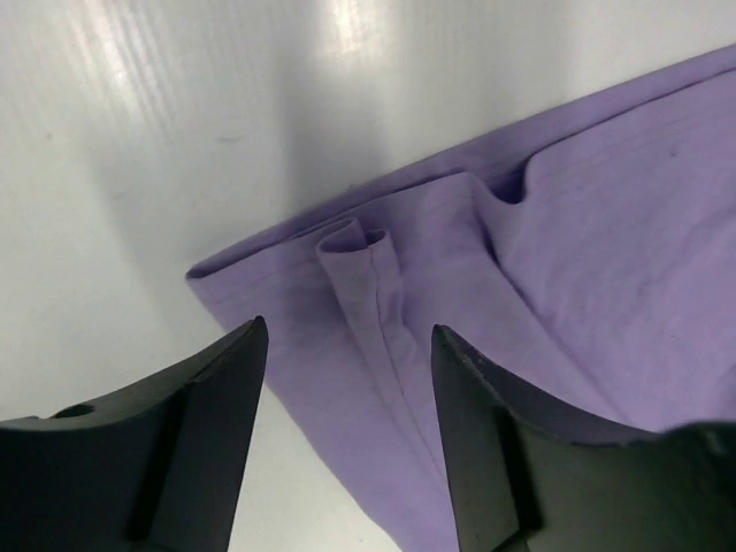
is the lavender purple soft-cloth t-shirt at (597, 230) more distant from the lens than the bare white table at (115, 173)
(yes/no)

Yes.

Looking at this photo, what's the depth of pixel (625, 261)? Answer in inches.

9.2 in.

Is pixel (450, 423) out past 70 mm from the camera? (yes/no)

Yes.

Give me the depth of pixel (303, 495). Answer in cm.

28.9 cm.

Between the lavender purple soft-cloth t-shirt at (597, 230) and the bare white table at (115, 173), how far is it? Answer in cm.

21.9 cm.

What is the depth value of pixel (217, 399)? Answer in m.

0.103 m.

